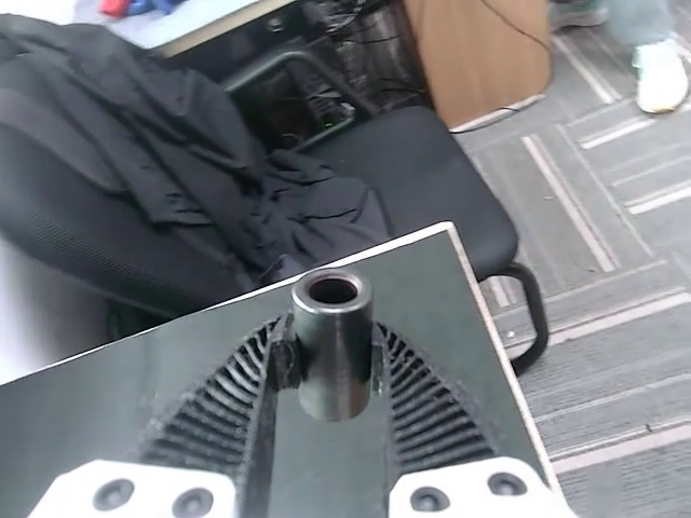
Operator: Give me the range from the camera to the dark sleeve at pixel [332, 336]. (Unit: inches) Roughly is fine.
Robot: 5 inches
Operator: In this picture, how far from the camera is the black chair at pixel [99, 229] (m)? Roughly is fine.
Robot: 0.60 meters
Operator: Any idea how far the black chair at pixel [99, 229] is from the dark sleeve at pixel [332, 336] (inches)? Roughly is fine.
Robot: 23 inches
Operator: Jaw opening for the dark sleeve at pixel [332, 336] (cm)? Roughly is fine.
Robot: 2 centimeters
